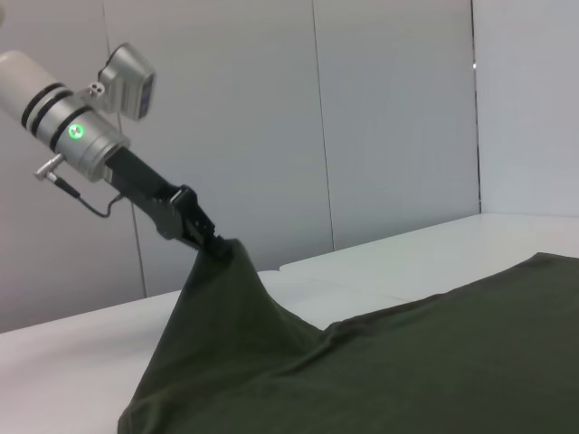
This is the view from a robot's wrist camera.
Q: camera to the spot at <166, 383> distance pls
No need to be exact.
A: Somewhere near 0.51 metres.
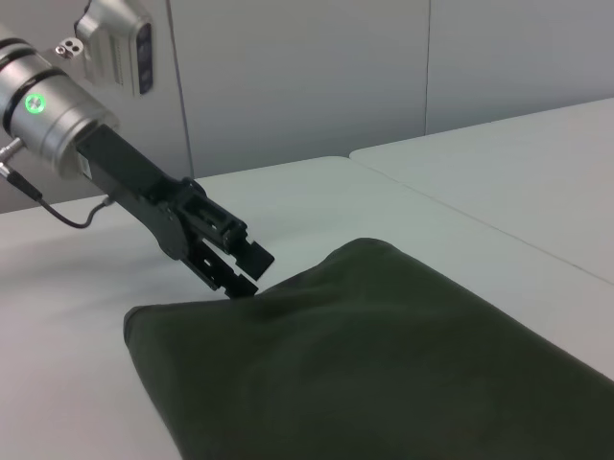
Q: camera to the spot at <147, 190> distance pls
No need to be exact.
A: Somewhere near 0.43 metres.
